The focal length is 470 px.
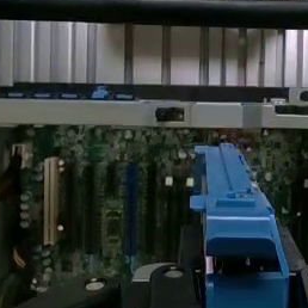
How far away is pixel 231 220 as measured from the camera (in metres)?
0.122

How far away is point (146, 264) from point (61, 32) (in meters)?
0.255

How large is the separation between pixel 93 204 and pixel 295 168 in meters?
0.208

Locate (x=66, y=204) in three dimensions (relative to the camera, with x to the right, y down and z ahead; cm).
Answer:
(-8.8, 5.1, 49.4)

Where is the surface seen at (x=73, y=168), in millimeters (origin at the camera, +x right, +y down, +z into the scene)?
(-81, 14, 490)

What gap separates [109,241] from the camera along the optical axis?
500 millimetres

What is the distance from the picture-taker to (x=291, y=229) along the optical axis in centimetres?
47.5

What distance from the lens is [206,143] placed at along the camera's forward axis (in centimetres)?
47.3

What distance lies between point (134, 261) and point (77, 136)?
0.454 ft

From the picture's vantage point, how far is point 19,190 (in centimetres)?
49.9

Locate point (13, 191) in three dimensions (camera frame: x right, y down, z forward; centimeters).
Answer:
(-14.0, 3.7, 49.3)

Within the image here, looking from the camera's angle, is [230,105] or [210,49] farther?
[210,49]

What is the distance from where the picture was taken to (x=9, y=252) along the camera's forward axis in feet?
1.644

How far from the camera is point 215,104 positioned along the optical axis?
1.051ft

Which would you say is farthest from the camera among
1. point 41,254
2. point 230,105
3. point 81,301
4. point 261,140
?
point 41,254

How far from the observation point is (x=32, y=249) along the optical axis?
494 millimetres

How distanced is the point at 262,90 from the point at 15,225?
287mm

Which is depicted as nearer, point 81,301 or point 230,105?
point 81,301

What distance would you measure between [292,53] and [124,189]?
224 mm

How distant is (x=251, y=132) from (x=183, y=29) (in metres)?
0.129

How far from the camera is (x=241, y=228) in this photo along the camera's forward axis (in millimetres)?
119

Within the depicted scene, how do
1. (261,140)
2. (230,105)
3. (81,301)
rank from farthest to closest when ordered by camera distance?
(261,140) → (230,105) → (81,301)

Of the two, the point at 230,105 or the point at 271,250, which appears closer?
the point at 271,250
